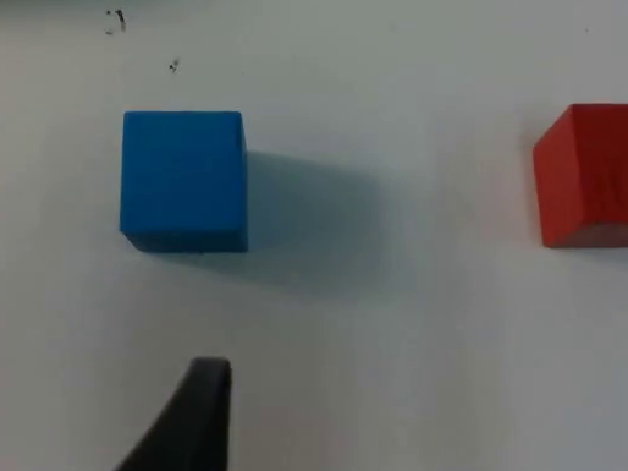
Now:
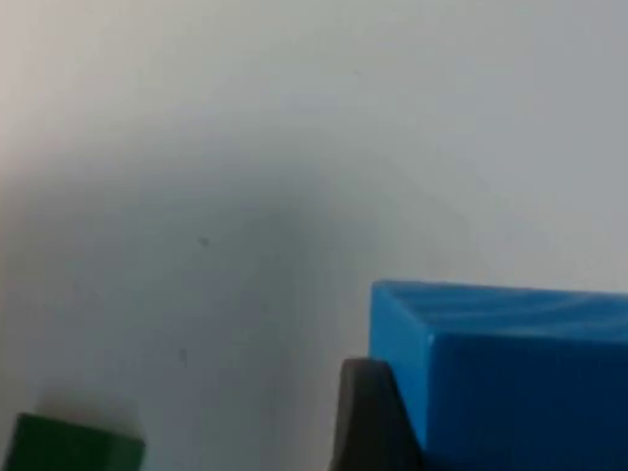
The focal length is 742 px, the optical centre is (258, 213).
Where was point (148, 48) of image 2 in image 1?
out of view
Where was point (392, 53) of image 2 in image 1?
out of view
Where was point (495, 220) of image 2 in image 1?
out of view
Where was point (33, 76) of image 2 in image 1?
out of view
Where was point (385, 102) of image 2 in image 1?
out of view
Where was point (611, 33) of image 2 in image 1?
out of view
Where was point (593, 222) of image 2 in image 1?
out of view
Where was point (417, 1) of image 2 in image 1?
out of view
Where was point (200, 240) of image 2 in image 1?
out of view
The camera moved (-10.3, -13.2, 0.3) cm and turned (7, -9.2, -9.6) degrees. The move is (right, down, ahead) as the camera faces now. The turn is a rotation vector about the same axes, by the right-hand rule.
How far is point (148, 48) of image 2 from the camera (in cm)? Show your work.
Same point in image 1: out of view, so can't triangulate
Depth by eye ≈ 49.3 cm
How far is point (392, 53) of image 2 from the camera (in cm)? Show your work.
Same point in image 1: out of view, so can't triangulate
Depth by eye ≈ 46.5 cm
